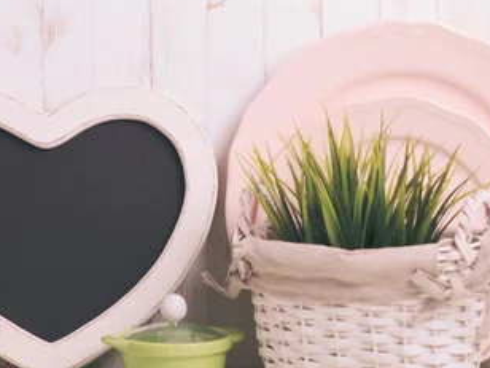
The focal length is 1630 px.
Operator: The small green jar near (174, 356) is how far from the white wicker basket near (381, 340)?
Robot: 0.17 metres
